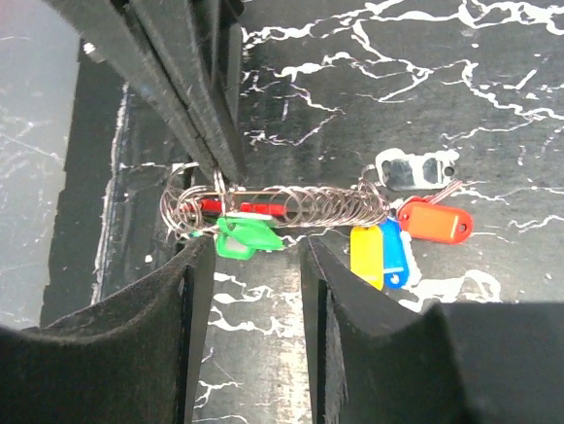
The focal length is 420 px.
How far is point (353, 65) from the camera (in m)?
0.31
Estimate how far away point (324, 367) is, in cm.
8.5
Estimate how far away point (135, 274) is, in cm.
33.1
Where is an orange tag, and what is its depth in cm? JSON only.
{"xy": [438, 224], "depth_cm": 25.1}
